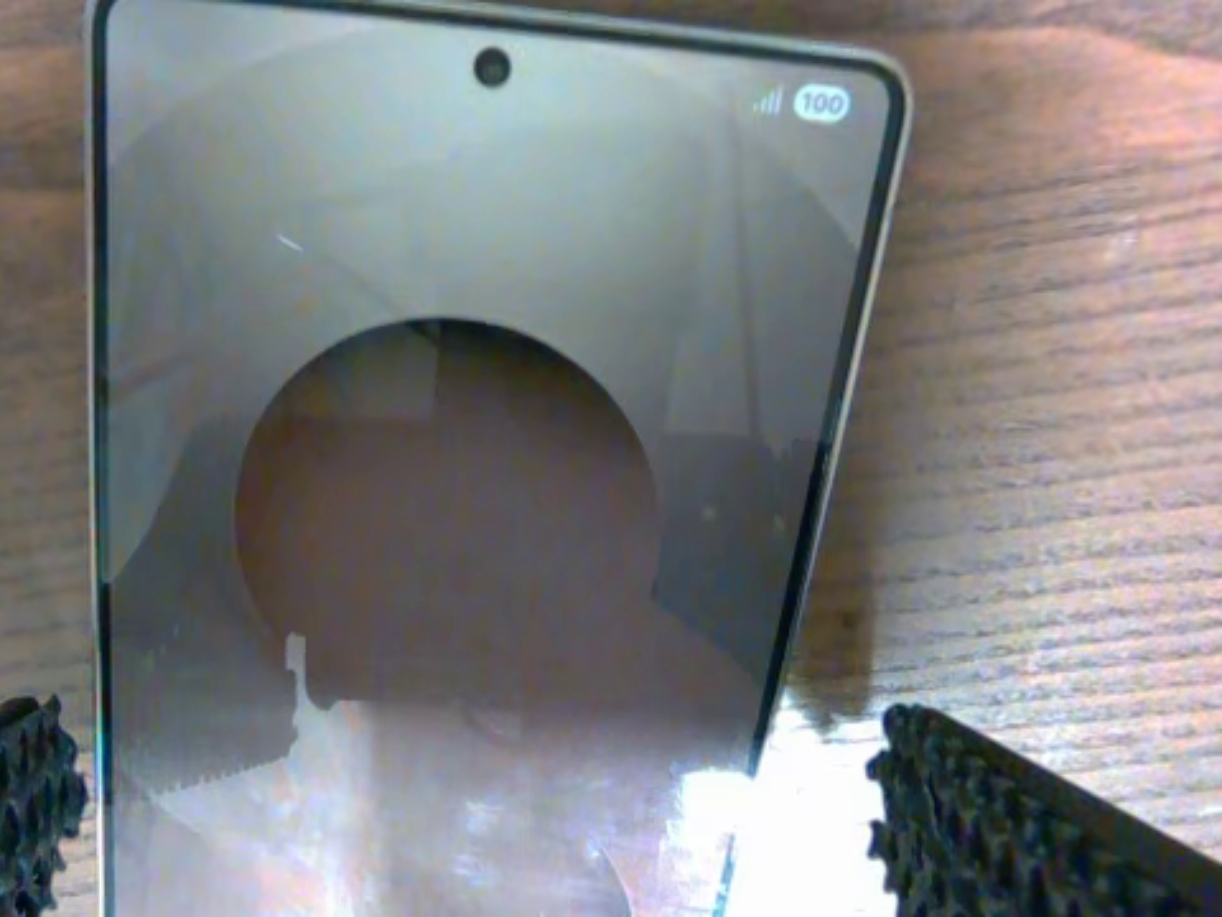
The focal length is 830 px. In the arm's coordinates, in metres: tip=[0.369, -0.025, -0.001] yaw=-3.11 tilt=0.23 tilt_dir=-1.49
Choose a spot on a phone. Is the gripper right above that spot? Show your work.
Phone: pixel (490, 230)
Spot straight below the gripper: (485, 740)
Offset right in the image ≈ 0.000 m
Offset up in the image ≈ 0.057 m
Image right, in the arm's axes = (cos(yaw), sin(yaw)) = (cos(-3.11), sin(-3.11)) = (-1.000, -0.032)
Image up, in the arm's axes = (-sin(yaw), cos(yaw)) = (0.032, -1.000)
Move = offset right * image right + offset up * image up = 0.000 * (-1.000, -0.032) + 0.057 * (0.032, -1.000) = (0.002, -0.057) m
Goal = tip + move = (0.369, -0.025) + (0.002, -0.057) = (0.371, -0.082) m
Distance to move = sqrt(0.002^2 + (-0.057)^2) = 0.057 m
Lined up (within 0.02 m)? 0.057 >= 0.02, so no
